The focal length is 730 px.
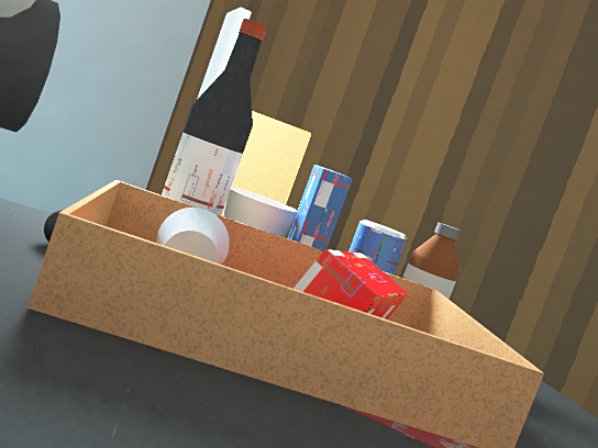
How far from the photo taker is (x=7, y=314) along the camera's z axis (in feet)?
1.68

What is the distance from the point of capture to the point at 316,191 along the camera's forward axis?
0.85 meters

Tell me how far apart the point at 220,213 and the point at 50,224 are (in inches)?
8.47

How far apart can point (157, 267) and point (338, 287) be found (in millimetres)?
178

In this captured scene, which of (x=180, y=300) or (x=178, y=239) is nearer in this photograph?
(x=180, y=300)

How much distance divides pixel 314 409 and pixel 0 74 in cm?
31.9

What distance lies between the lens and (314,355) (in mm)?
567

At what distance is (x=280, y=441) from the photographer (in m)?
0.46

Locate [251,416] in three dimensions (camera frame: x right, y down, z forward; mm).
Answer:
(-32, 129, 487)

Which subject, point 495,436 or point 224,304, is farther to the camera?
point 495,436

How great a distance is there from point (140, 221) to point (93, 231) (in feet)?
0.97

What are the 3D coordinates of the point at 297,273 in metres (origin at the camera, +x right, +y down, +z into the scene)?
(-0.002, 0.059, 0.858)

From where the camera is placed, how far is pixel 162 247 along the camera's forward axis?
1.779ft

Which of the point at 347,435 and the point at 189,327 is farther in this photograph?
the point at 189,327

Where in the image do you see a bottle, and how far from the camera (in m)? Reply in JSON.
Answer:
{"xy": [217, 130], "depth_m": 0.841}

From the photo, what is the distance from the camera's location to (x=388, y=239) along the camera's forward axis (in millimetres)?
911

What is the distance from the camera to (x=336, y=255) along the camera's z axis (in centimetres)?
66.7

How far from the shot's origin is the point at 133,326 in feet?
1.80
